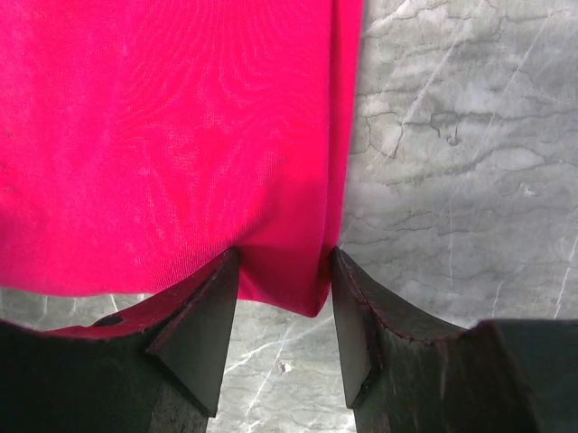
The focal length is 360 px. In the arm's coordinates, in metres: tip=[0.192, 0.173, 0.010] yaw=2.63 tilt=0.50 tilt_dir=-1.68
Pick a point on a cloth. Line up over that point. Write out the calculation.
Cloth: at (175, 131)
Going straight down, the gripper lands at: (283, 258)
Gap right in the picture ≈ -0.041 m
Gap up in the picture ≈ 0.051 m
Picture right, in the arm's axes = (cos(yaw), sin(yaw)) = (cos(2.63), sin(2.63)) = (-0.872, 0.490)
Picture up, in the arm's axes = (-sin(yaw), cos(yaw)) = (-0.490, -0.872)
Move = gap right * picture right + gap up * picture up = -0.041 * (-0.872, 0.490) + 0.051 * (-0.490, -0.872) = (0.011, -0.065) m
Goal = tip + move = (0.192, 0.173) + (0.011, -0.065) = (0.203, 0.108) m
Length of the move = sqrt(0.011^2 + (-0.065)^2) = 0.066 m
Lined up to begin with (within 0.02 m)? 0.066 >= 0.02, so no
